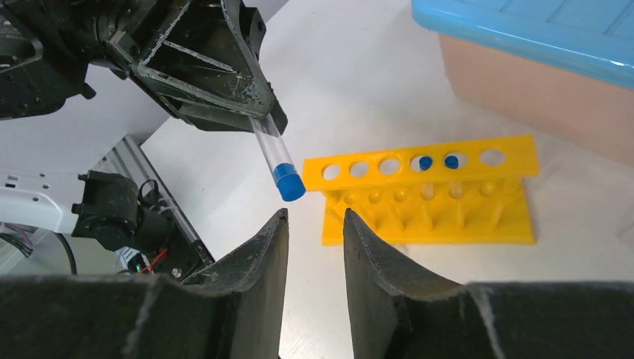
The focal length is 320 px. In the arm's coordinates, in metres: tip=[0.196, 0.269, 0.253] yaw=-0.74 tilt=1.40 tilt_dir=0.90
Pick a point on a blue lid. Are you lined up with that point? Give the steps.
Blue lid: at (289, 183)
Spot straight below the gripper: (405, 294)
Gap right in the picture ≈ -0.011 m
Gap up in the picture ≈ 0.015 m
Picture right, in the arm's axes = (cos(yaw), sin(yaw)) = (cos(-0.74), sin(-0.74)) = (0.738, -0.674)
Picture up, in the arm's axes = (-sin(yaw), cos(yaw)) = (0.674, 0.738)
Move = gap right * picture right + gap up * picture up = -0.011 * (0.738, -0.674) + 0.015 * (0.674, 0.738) = (0.002, 0.018) m
Target = tip + move = (0.196, 0.269) + (0.002, 0.018) = (0.198, 0.287) m
Distance to move = sqrt(0.002^2 + 0.018^2) = 0.018 m
Lined up (within 0.02 m)? 0.018 < 0.02, so yes
